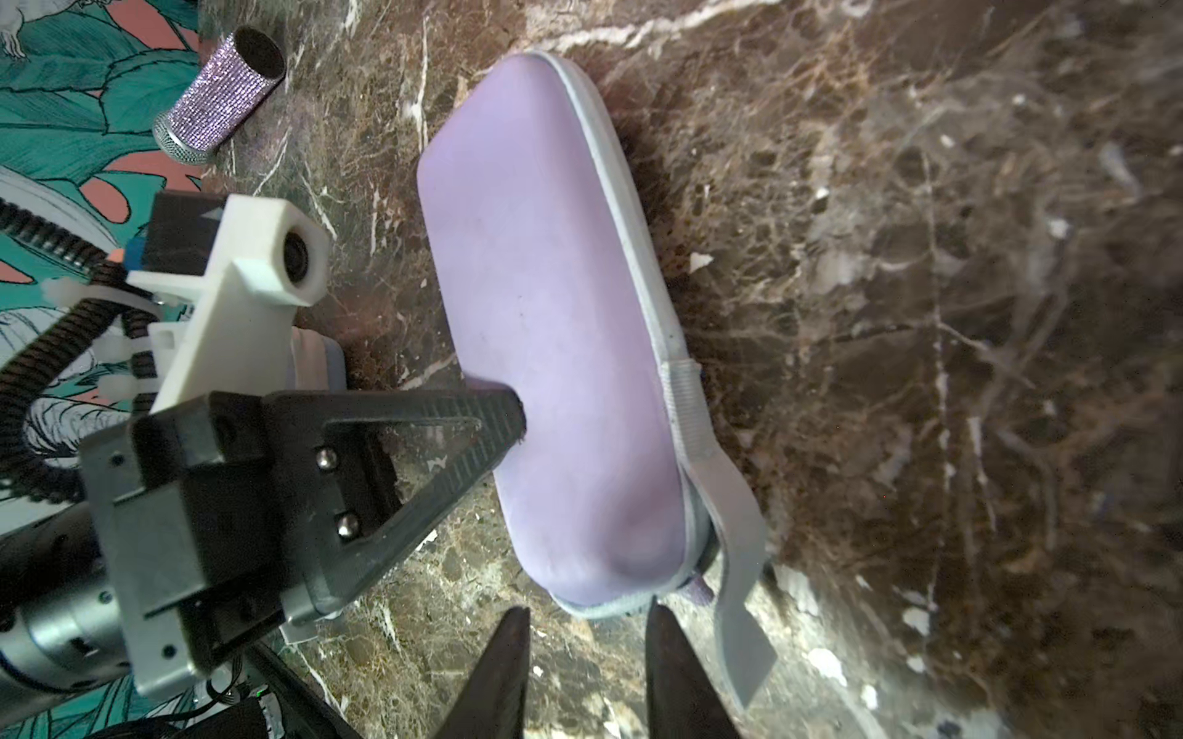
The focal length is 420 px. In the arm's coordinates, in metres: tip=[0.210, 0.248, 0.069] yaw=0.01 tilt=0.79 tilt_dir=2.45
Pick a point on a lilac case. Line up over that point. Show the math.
Lilac case: at (618, 481)
Spot straight below the gripper: (650, 572)
Error right in the picture ≈ -0.009 m
Error up in the picture ≈ 0.023 m
Picture right, in the arm's axes = (cos(yaw), sin(yaw)) = (cos(0.01), sin(0.01)) = (1.000, 0.010)
Picture up, in the arm's axes = (-sin(yaw), cos(yaw)) = (-0.010, 1.000)
Move = error right * picture right + error up * picture up = -0.009 * (1.000, 0.010) + 0.023 * (-0.010, 1.000) = (-0.009, 0.023) m
Goal = tip + move = (0.210, 0.248) + (-0.009, 0.023) = (0.201, 0.271) m
Length of the move = sqrt((-0.009)^2 + 0.023^2) = 0.025 m
Lined up before the move (within 0.02 m)? 0.025 >= 0.02, so no
